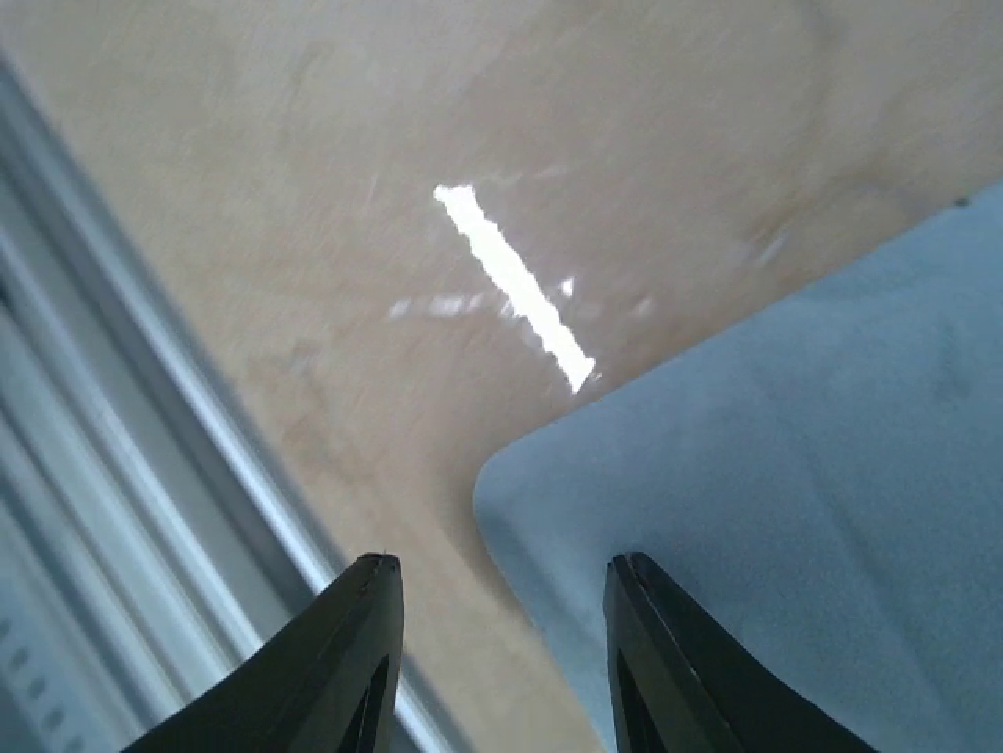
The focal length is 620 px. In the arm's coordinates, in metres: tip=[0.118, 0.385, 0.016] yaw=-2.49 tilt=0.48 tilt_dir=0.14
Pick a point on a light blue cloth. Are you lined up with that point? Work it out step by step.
Light blue cloth: pixel (784, 471)
Spot straight below the gripper: (526, 561)
Offset right in the image ≈ 0.038 m
Offset up in the image ≈ 0.023 m
Image right, in the arm's axes = (cos(yaw), sin(yaw)) = (cos(-2.49), sin(-2.49)) = (-0.795, -0.606)
Image up, in the arm's axes = (-sin(yaw), cos(yaw)) = (0.606, -0.795)
Move = offset right * image right + offset up * image up = 0.038 * (-0.795, -0.606) + 0.023 * (0.606, -0.795) = (-0.016, -0.041) m
New position = tip + move = (0.118, 0.385) + (-0.016, -0.041) = (0.102, 0.344) m
Distance to move = sqrt((-0.016)^2 + (-0.041)^2) = 0.044 m
Lined up (within 0.02 m)? 0.044 >= 0.02, so no
